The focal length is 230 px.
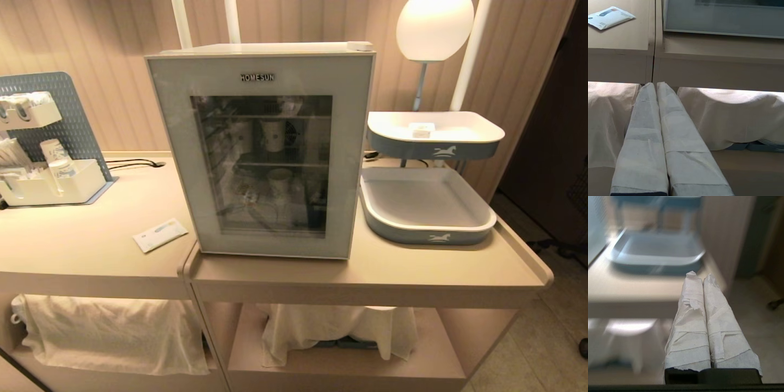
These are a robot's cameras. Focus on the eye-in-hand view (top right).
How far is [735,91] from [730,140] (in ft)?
0.630

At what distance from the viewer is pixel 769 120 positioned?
877 mm

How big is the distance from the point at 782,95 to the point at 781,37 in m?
0.313

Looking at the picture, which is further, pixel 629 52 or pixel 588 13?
pixel 588 13

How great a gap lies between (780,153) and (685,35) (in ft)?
2.202

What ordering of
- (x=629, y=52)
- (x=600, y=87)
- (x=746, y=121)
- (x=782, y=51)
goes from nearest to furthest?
(x=629, y=52) → (x=782, y=51) → (x=600, y=87) → (x=746, y=121)

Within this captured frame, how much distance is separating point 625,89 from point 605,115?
0.117 meters

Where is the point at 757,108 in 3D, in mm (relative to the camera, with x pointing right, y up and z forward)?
(235, -36, 856)

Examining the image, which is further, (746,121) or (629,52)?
(746,121)

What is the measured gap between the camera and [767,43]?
0.610 m

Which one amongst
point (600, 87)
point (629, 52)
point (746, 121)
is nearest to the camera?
point (629, 52)

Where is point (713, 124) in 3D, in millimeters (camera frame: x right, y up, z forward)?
(92, -95, 863)

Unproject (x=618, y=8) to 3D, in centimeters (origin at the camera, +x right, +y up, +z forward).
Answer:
(-19.4, 25.6, 64.3)

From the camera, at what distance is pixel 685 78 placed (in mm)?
581

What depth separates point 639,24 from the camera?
59.6cm

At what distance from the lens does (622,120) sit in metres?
0.820

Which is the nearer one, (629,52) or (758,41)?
(629,52)

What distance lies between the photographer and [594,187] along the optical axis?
3.144 feet

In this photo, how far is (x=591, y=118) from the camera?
778 mm

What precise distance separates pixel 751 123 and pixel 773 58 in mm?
362

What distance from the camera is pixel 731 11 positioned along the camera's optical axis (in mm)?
553

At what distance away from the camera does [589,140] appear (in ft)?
2.636

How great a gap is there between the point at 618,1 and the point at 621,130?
44.4cm
